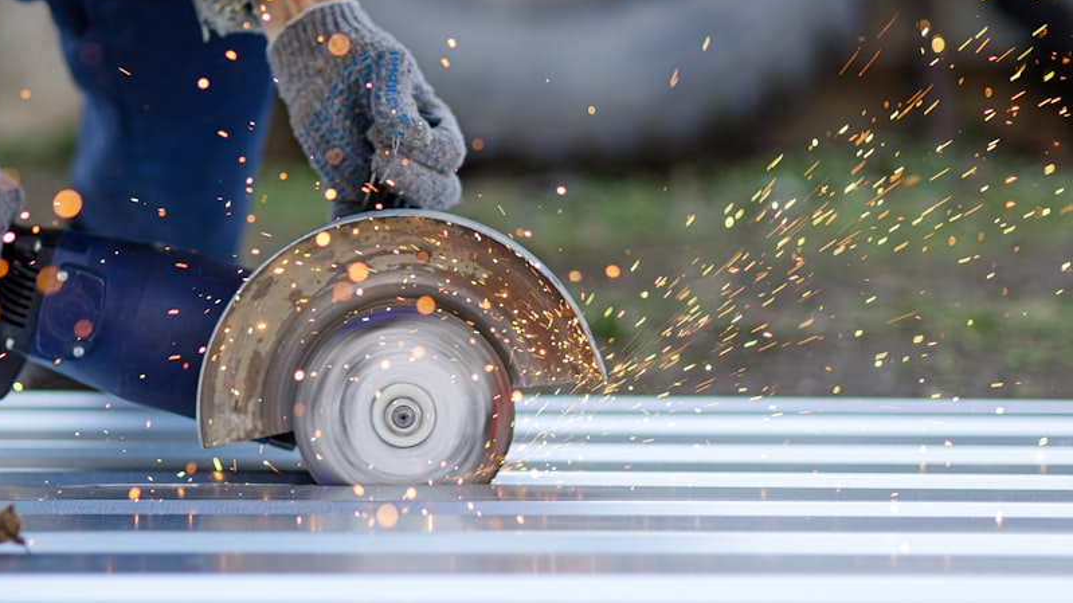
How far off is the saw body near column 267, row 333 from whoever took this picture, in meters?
1.214 m.

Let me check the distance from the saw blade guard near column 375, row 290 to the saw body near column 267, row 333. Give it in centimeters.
6.8 cm.

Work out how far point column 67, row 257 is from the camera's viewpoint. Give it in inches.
50.9 in.

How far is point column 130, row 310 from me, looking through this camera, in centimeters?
127.4 cm.

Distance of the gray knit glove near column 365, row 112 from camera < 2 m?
Yes.

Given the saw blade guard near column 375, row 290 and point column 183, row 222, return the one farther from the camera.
Point column 183, row 222.

